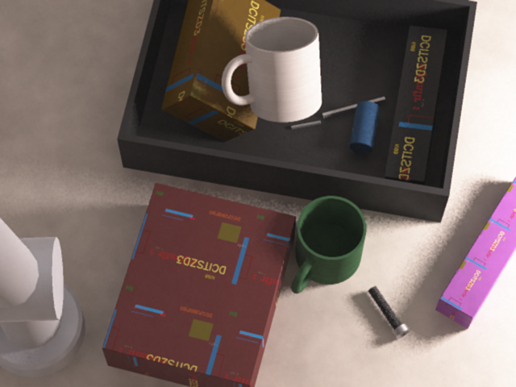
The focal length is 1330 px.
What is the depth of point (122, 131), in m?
1.512
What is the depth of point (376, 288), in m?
1.502
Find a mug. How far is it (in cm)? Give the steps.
Pixel: (329, 238)
Edges: (326, 284), (334, 196)
Size in the image = sqrt((334 - 326)**2 + (284 - 196)**2) = 88 px
Real size ~ 10.3 cm
Distance = focal length * real size / size in the image = 1330 * 10.3 / 88 = 155.7 cm
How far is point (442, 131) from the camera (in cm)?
159.4
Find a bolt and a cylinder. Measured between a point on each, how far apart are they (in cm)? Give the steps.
Bolt: at (389, 313), depth ~ 148.7 cm
Cylinder: at (364, 127), depth ~ 156.4 cm
Offset across the image ~ 21.2 cm
Depth offset = 156.4 - 148.7 = 7.7 cm
Total distance = sqrt(offset across the image**2 + depth offset**2) = sqrt(21.2**2 + 7.7**2) = 22.6 cm
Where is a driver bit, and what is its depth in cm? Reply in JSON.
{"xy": [350, 108], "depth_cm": 160.0}
